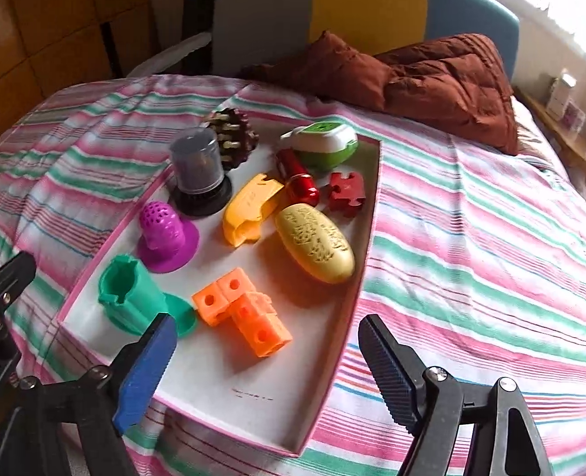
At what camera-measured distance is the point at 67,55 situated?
602mm

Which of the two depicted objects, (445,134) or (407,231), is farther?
(445,134)

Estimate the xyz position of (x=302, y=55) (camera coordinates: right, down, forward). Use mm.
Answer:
(21, -278, 351)

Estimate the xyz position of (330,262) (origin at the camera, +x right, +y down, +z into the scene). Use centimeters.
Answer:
(2.6, 1.7, 18.6)

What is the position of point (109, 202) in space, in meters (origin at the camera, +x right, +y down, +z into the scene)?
(-0.201, -0.040, 0.251)

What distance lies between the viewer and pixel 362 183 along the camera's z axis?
25.6 cm

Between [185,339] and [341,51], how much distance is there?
41.4cm

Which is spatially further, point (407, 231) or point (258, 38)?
point (258, 38)

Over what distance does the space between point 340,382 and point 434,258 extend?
0.475ft

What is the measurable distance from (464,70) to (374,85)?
0.249 m

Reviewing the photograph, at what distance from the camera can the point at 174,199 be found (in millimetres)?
245

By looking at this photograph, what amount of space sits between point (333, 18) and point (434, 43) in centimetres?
38.2

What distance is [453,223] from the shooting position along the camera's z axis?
26.9 cm

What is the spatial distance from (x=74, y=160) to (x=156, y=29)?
1281 mm

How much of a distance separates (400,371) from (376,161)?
23.8 cm

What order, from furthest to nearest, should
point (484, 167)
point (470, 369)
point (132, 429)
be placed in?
point (484, 167), point (470, 369), point (132, 429)

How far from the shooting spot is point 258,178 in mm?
238

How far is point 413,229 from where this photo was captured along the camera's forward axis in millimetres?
254

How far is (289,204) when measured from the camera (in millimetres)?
238

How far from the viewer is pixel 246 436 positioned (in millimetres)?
133

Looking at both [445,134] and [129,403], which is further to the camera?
[445,134]

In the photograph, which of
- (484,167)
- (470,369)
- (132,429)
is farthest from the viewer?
(484,167)

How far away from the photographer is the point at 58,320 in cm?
13.6
